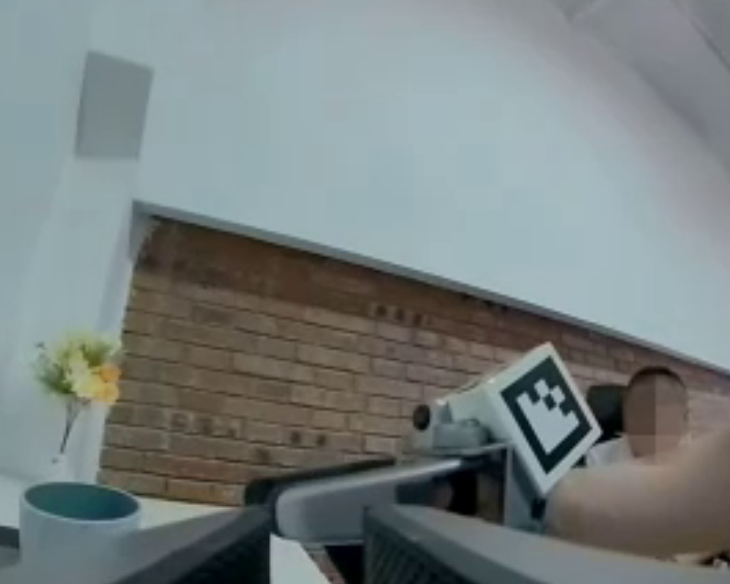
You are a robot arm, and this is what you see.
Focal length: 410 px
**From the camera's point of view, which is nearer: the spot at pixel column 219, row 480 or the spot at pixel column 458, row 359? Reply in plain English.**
The spot at pixel column 219, row 480, by the look of it.

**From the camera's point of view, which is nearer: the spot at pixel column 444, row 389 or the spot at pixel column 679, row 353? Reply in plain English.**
The spot at pixel column 444, row 389, by the look of it.

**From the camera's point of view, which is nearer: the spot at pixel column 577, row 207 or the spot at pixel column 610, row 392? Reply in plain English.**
The spot at pixel column 610, row 392, by the look of it.

